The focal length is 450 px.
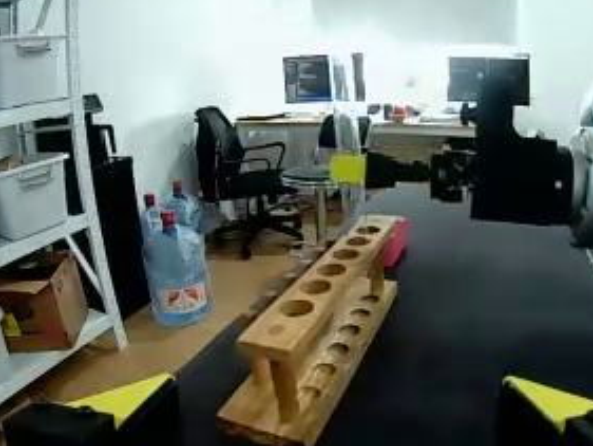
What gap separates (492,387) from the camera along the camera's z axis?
0.30 meters

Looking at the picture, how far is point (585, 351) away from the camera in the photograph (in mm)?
321

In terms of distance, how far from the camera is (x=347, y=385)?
0.33 m

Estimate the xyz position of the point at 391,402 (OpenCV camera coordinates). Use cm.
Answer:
(6.7, 13.1, 30.1)

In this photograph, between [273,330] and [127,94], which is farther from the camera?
[127,94]

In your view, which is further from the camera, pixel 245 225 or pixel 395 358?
pixel 245 225

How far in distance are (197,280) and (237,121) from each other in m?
1.39

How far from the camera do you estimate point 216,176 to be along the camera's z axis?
2.48m

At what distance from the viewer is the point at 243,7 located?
280.9 centimetres

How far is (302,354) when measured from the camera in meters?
0.34

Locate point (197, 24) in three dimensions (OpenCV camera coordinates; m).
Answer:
(-0.623, -1.200, 2.478)

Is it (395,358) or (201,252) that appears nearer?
(395,358)

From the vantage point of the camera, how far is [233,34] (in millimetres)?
2784

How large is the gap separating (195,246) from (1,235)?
0.82 meters

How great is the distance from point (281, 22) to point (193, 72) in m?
0.96

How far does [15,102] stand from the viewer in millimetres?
1193

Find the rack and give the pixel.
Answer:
[317,337]

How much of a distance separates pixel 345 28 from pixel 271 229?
147.1 cm
